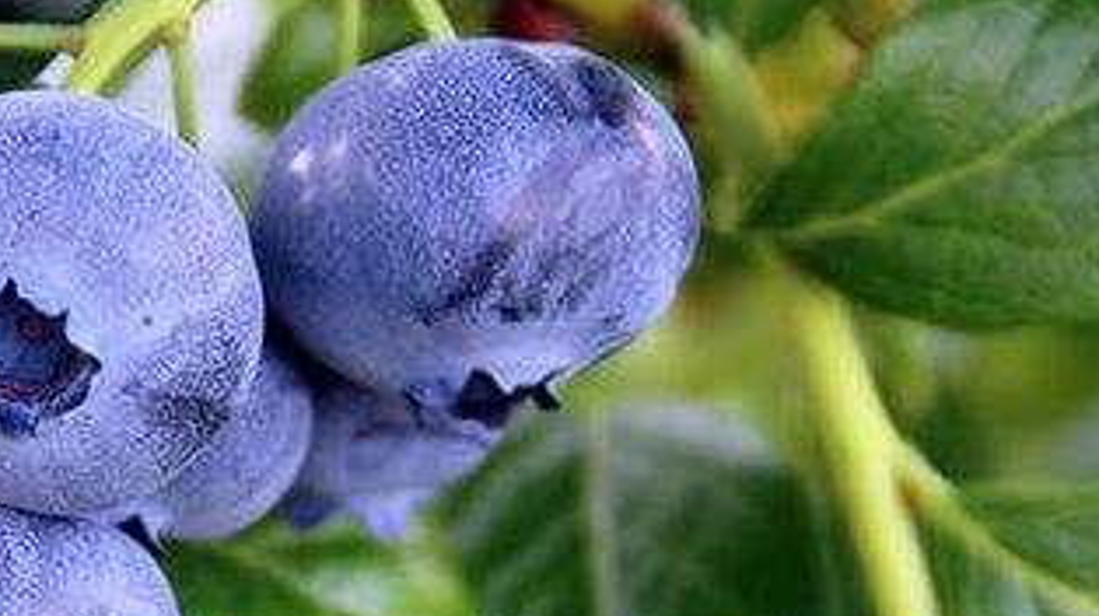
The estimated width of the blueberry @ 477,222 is 0.015 metres.
